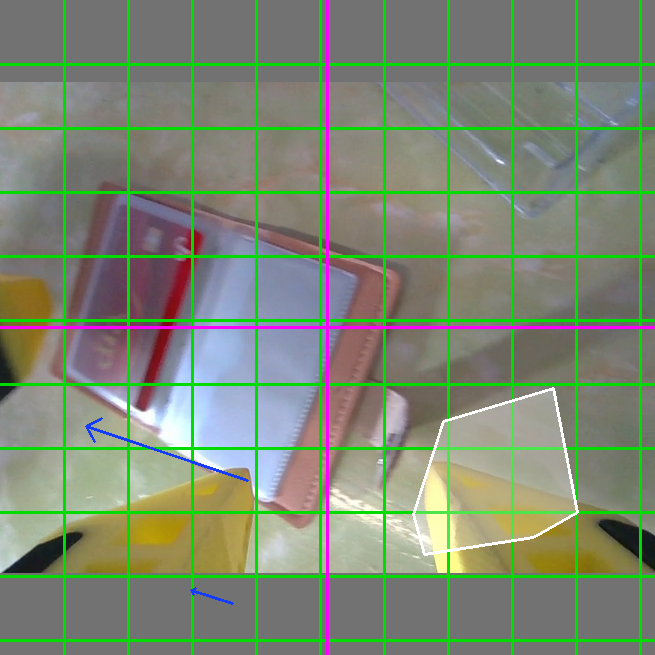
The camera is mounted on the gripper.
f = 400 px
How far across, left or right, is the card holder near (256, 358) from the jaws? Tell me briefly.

About 3.2 cm to the left.

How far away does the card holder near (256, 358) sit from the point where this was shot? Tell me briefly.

Looks like 16.2 cm.

